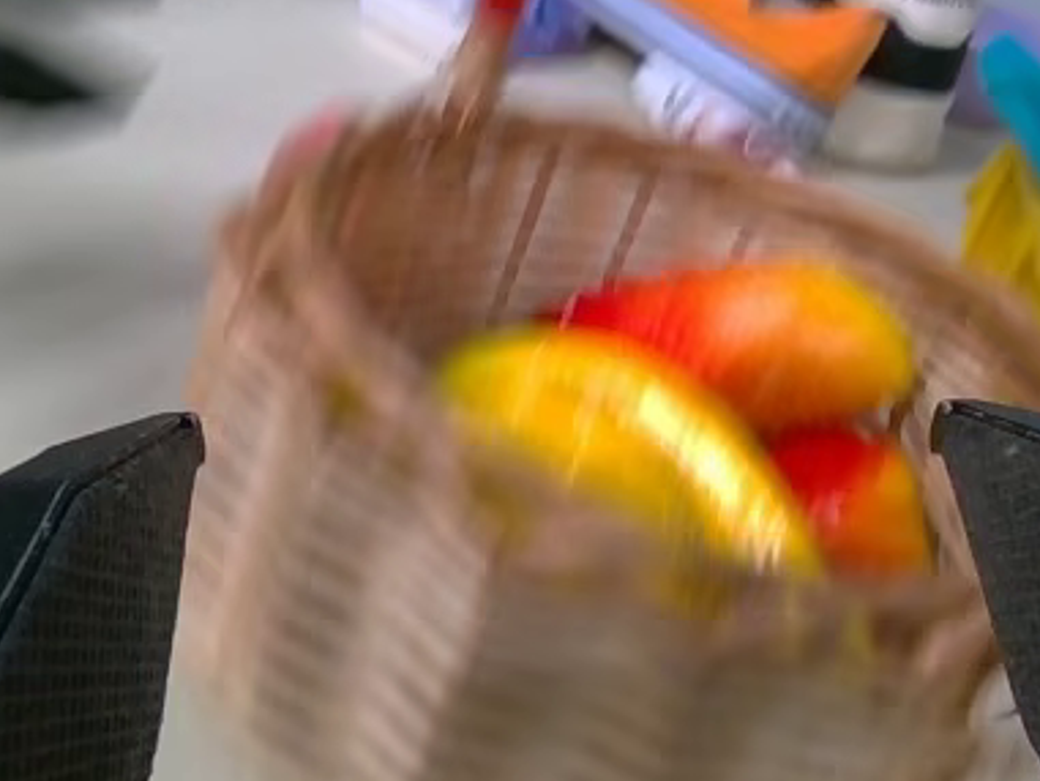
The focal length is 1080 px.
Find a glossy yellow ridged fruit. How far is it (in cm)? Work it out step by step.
Position in the image: (585, 402)
Endpoints: (465, 347), (804, 517)
Apparent span = √((804 − 465)² + (517 − 347)²) = 379 px
Actual span ≈ 9.6 cm
Distance = focal length × actual span / apparent span = 1080 × 9.6 / 379 = 27.4 cm
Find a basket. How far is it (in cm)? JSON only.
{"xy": [1027, 252], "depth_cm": 39.2}
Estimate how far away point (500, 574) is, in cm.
16.6
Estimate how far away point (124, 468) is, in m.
0.082
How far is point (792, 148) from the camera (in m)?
0.591
